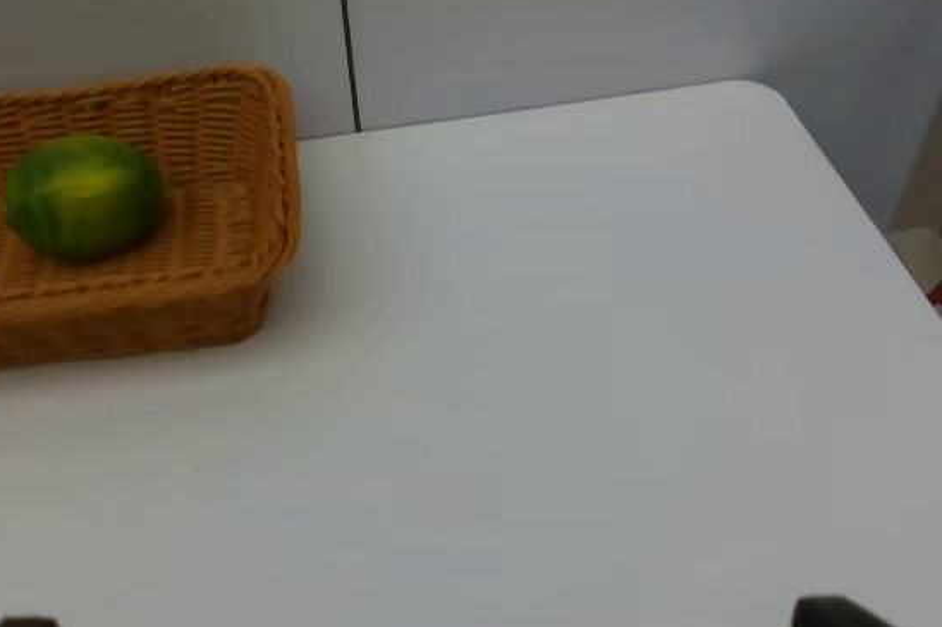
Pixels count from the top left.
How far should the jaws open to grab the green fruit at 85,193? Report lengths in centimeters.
about 8.1 cm

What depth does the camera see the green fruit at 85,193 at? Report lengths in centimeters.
about 54.6 cm

